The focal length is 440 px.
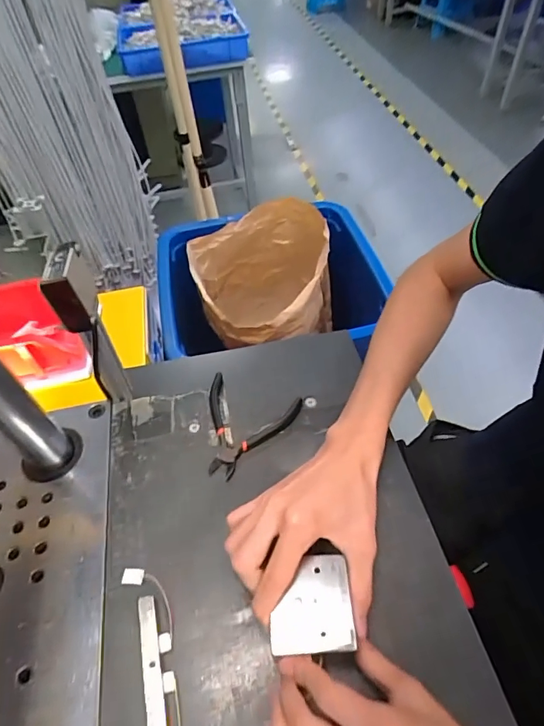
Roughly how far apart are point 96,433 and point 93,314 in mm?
187

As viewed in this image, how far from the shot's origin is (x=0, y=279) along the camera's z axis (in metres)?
1.596

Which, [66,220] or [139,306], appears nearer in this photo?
[139,306]

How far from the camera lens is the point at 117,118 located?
1.130 meters

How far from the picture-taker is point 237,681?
343mm

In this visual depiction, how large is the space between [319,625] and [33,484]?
31.9 centimetres

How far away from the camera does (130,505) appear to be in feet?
1.421

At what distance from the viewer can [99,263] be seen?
4.767 feet

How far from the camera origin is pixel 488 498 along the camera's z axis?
553 millimetres

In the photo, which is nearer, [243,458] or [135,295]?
[243,458]

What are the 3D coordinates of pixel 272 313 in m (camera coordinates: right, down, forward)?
(0.003, -0.152, 1.356)

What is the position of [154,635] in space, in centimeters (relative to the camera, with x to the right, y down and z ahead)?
(-9.4, 21.8, 35.4)

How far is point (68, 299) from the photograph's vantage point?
0.318 meters

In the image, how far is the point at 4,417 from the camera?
39.3 cm

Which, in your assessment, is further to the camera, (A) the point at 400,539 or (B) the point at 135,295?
(B) the point at 135,295

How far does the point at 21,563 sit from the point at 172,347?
43.3 centimetres

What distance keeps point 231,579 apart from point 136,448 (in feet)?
0.561

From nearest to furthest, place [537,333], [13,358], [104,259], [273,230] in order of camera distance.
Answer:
[13,358] < [537,333] < [273,230] < [104,259]

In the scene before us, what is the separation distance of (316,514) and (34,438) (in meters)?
0.287

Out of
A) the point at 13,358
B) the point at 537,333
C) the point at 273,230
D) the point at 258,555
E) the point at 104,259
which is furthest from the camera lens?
the point at 104,259

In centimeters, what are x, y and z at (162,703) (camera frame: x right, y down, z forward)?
(-8.1, 25.2, 32.7)

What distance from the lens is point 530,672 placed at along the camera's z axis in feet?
1.525

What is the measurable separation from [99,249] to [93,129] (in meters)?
0.397
